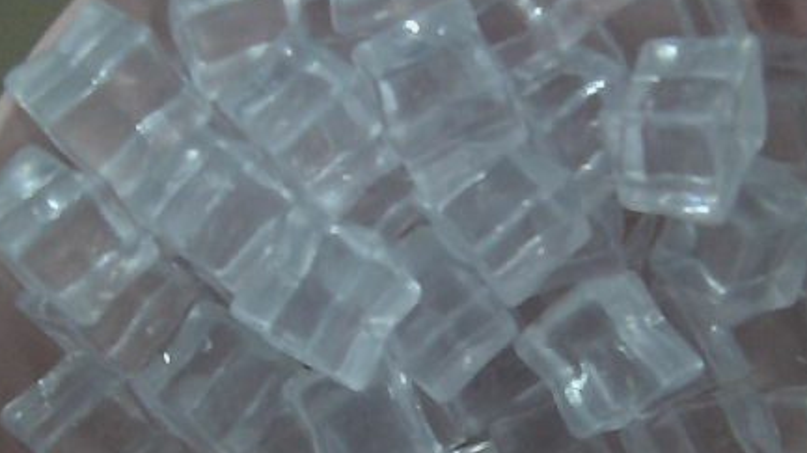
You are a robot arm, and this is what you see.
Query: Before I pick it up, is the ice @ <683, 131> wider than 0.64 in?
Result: yes
